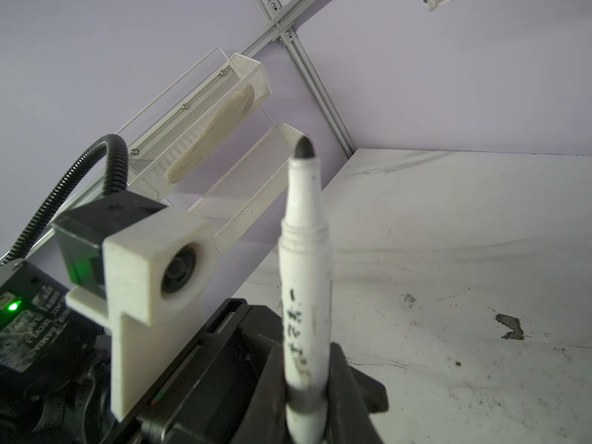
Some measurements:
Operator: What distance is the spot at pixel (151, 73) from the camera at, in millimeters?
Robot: 530 mm
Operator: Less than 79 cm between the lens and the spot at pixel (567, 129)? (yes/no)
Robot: Yes
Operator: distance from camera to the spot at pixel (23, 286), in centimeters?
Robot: 13 cm
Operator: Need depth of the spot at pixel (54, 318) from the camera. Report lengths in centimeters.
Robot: 14 cm
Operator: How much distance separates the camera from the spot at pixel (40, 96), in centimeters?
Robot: 47 cm
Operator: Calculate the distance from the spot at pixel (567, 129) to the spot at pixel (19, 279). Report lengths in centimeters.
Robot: 59 cm
